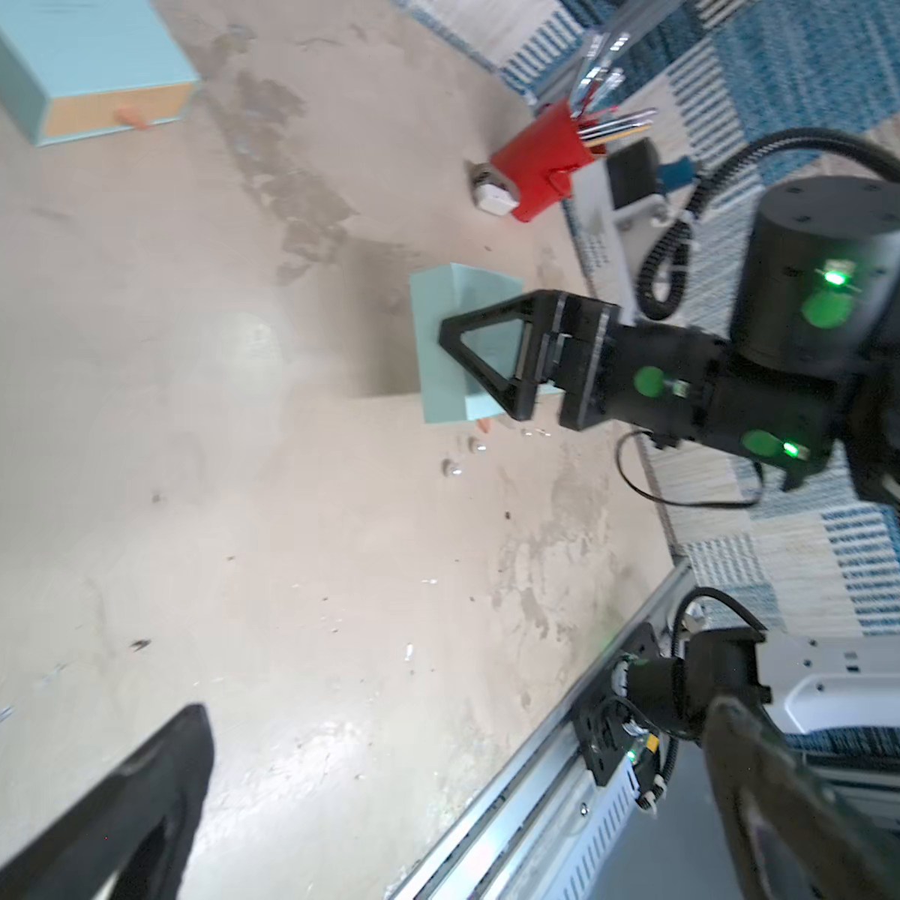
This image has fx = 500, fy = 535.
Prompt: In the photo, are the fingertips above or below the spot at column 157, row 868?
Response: The fingertips appear above the spot at column 157, row 868 in the photo.

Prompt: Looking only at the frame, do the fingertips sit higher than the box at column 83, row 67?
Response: No.

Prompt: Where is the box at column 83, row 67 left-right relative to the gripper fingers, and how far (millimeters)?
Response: About 181 millimeters left, I think.

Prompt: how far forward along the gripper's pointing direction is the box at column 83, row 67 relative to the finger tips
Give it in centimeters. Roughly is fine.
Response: 23 centimeters or so.

